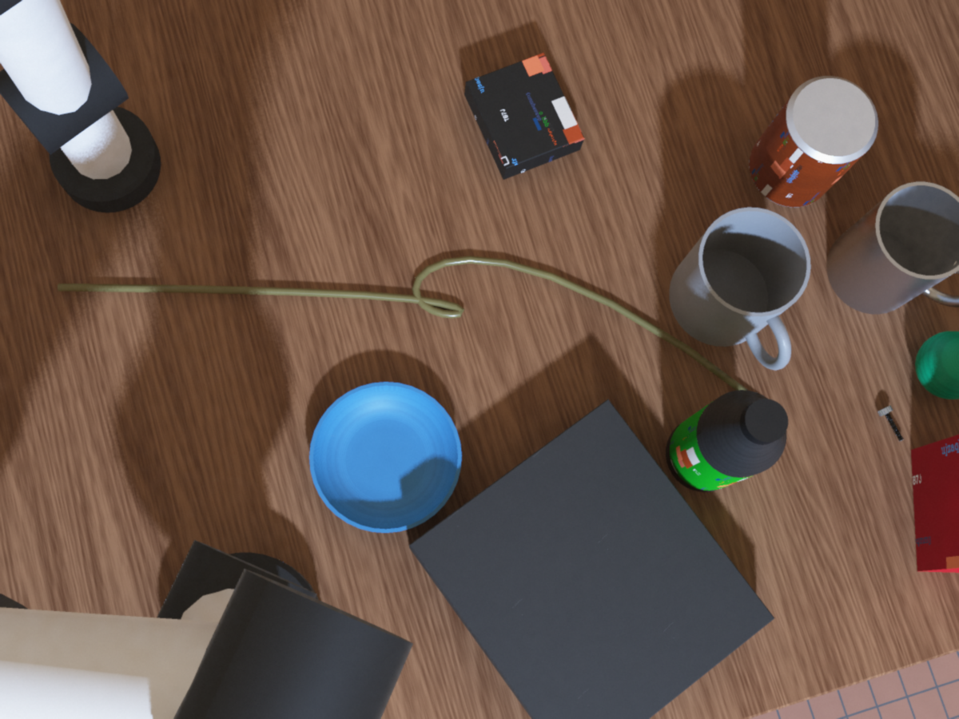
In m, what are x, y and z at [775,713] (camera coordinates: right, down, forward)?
(0.416, 0.498, 1.655)

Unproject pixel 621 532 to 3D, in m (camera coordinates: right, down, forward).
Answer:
(0.110, 0.134, 0.910)

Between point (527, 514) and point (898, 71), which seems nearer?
point (527, 514)

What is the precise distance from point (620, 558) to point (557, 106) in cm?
38.3

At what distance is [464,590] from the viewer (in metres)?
0.893

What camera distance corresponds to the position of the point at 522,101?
1.000 m

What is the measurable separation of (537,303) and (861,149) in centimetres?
28.4

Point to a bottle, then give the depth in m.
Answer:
(727,441), 0.832 m

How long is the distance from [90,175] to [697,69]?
527 mm

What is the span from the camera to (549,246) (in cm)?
100.3

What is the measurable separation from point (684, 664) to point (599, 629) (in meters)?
0.069

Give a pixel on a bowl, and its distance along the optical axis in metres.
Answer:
(385, 457), 0.952 metres

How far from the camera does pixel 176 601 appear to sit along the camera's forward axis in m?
0.771

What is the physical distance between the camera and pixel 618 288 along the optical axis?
99.9 cm

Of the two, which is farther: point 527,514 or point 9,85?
point 527,514

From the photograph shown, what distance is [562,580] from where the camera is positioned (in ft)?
2.950

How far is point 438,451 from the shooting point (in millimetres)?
952

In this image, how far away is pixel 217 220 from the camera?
98.9 centimetres

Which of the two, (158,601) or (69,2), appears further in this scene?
(69,2)
